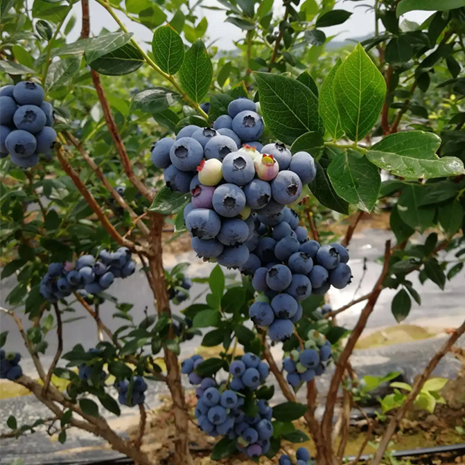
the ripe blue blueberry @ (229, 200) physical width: 1.7 centimetres
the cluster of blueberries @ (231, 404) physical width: 7.9 centimetres
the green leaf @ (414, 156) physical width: 2.5 centimetres
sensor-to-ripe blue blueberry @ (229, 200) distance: 33.2 centimetres
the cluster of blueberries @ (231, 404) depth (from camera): 58.6 centimetres
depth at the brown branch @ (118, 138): 52.9 centimetres
